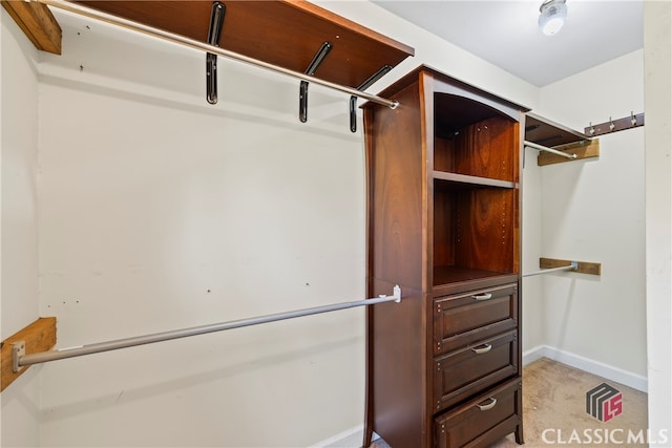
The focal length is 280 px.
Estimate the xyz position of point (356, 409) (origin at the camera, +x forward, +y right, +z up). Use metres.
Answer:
(1.61, 0.12, -1.07)

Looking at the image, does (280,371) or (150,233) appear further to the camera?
(280,371)

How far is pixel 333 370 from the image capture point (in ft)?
5.04

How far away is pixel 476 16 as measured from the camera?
1.74m

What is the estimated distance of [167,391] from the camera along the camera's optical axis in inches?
44.9

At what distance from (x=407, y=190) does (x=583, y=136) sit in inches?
76.7

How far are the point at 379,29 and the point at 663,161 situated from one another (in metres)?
1.52

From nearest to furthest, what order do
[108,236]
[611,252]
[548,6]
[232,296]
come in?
[108,236] < [232,296] < [548,6] < [611,252]

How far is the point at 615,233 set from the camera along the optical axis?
7.33 ft

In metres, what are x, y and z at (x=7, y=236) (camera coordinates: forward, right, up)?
(0.79, -0.93, -0.04)

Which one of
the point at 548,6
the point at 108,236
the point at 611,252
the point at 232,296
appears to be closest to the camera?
the point at 108,236

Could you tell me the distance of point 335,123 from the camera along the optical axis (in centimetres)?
154

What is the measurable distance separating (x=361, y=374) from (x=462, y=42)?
2350mm

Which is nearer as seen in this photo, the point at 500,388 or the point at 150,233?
the point at 150,233

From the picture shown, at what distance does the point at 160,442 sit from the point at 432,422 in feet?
3.74

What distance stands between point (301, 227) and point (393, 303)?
24.1 inches

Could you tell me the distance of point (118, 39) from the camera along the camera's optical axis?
3.49 feet

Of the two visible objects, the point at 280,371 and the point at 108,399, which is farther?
the point at 280,371

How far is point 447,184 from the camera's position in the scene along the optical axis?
5.04 ft

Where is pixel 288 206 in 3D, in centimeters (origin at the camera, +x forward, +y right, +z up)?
(141, -24, 9)

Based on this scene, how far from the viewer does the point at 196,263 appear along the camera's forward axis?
119cm

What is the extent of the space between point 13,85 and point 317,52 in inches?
38.9

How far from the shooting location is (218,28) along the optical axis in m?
1.02
